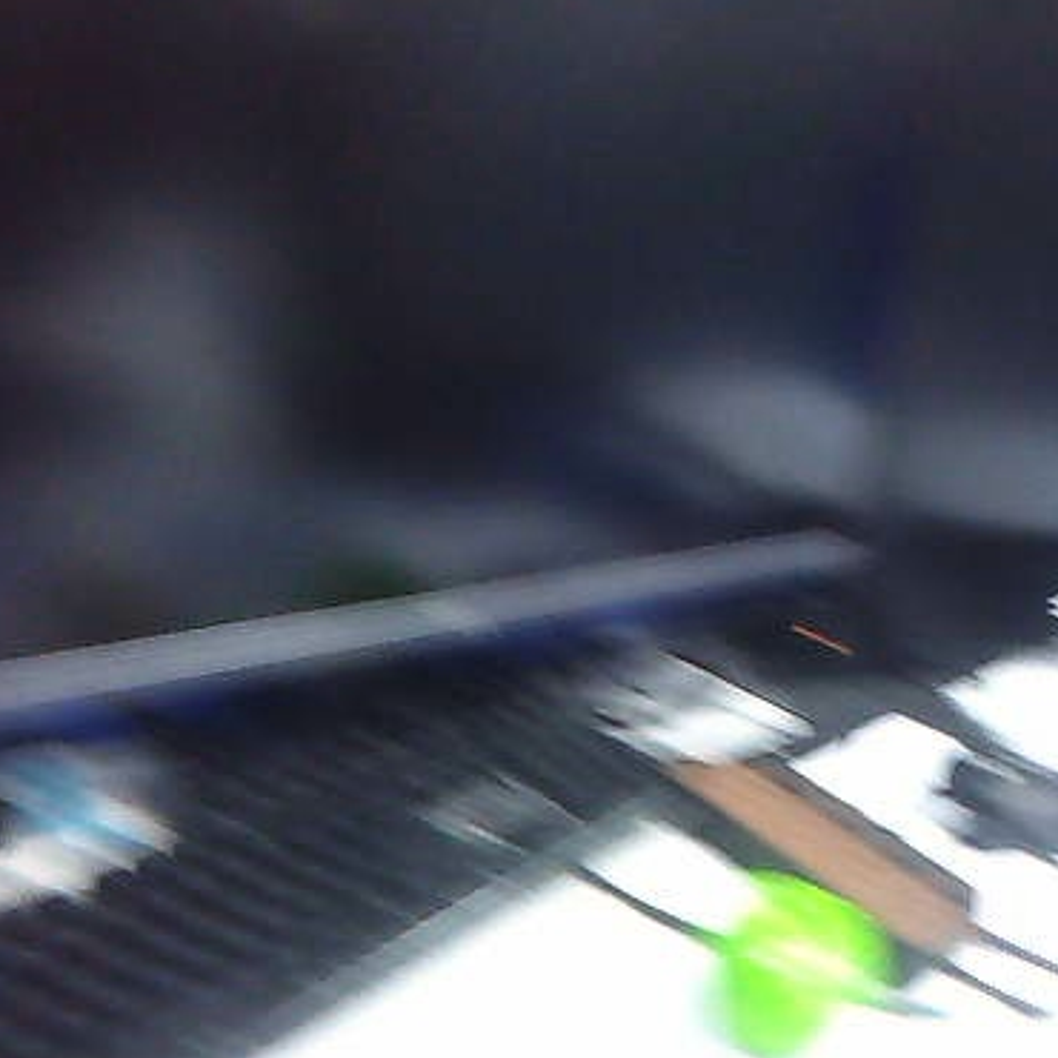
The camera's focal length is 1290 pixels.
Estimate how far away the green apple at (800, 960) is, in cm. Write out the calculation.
Physical size ≈ 8.6 cm
Edges: (733, 1045), (848, 902)
Apparent size = √((848 − 733)² + (1045 − 902)²) = 184 px
Depth = focal length × physical size ÷ apparent size = 1290 × 8.6 ÷ 184 = 60.3 cm
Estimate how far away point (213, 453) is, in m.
0.556
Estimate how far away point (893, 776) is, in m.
0.880
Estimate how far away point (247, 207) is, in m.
0.518
